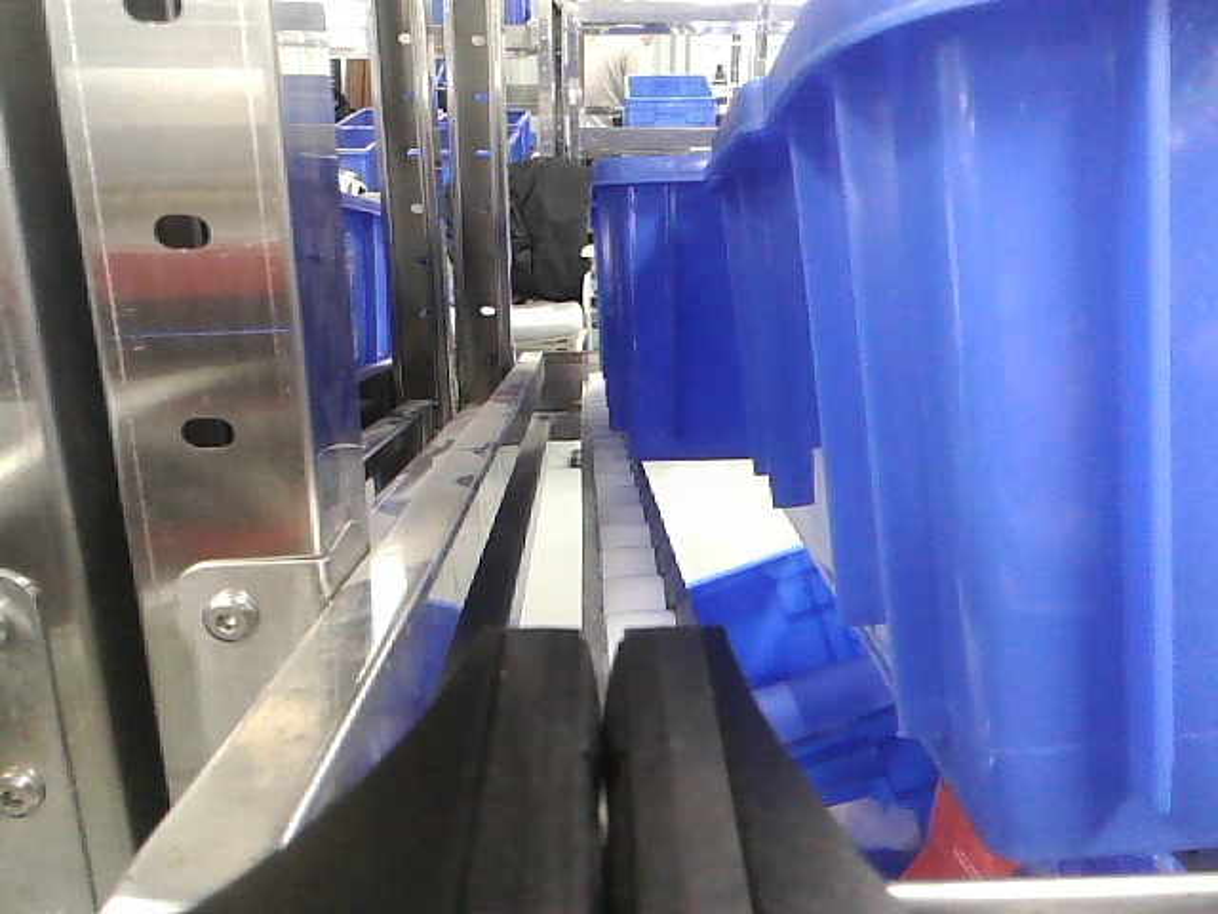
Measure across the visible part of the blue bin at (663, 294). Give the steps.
True size ≈ 17.1 cm
Endpoints: (647, 157), (682, 457)
Size in the image = √((682 - 647)² + (457 - 157)²) = 302 px
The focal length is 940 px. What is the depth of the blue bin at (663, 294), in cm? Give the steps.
Distance = focal length × true size / size in the image = 940 × 17.1 / 302 = 53.2 cm
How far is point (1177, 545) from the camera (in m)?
0.171
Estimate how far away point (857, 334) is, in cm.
20.8
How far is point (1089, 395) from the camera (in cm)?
16.9
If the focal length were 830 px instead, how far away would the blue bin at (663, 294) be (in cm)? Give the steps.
Distance = focal length × true size / size in the image = 830 × 17.1 / 302 = 47.0 cm
